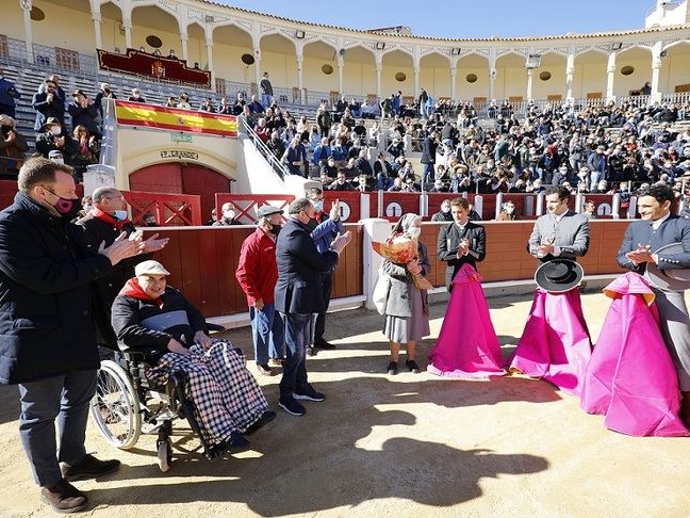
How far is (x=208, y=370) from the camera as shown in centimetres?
279

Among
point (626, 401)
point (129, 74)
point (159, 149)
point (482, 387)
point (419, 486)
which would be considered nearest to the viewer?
point (419, 486)

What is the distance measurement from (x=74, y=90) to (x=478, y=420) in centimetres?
1705

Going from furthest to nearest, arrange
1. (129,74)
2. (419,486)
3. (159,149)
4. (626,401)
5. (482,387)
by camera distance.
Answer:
(129,74)
(159,149)
(482,387)
(626,401)
(419,486)

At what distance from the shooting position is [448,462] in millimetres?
2780

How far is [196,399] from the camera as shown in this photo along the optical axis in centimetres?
262

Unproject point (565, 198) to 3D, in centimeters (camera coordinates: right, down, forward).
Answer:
(204, -56, 401)

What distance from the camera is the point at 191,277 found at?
534 cm

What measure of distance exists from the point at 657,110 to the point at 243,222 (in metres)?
23.8

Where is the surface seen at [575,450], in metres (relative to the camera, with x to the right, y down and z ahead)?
(1.53, 1.27, 2.89)

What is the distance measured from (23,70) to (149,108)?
5705mm

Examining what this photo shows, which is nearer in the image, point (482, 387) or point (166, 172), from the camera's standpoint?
point (482, 387)

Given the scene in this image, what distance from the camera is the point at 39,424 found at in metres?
2.28

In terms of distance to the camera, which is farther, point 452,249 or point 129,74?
point 129,74

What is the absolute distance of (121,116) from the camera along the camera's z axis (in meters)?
12.0

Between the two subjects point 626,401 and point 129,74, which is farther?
point 129,74

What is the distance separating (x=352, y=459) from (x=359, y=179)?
10171 mm

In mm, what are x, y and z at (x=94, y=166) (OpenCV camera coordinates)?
(-4352, -1598, 7407)

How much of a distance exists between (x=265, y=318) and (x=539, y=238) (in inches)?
109

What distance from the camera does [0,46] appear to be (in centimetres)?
1792

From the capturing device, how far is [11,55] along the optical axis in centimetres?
1800

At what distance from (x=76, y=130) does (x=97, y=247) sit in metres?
7.67

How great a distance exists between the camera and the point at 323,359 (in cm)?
474
